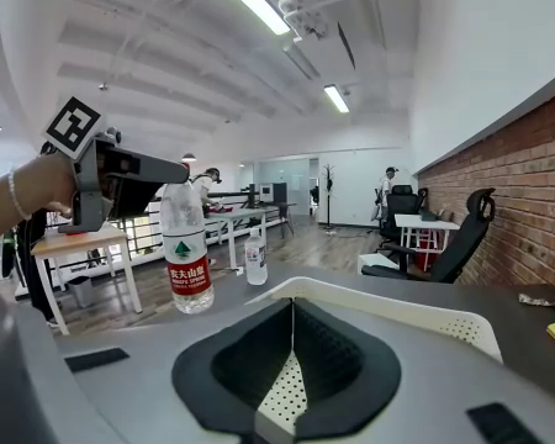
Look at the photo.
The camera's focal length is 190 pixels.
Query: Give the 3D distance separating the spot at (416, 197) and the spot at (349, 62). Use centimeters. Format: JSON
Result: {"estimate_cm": 238.2}
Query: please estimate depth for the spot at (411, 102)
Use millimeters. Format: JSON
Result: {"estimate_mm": 2823}
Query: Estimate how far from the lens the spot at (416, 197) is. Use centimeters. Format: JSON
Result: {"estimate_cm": 265.3}
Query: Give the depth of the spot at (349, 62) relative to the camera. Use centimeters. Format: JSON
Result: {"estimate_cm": 184.5}
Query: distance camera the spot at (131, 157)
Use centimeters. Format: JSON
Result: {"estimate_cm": 18.9}
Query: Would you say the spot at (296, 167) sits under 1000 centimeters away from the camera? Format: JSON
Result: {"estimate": true}
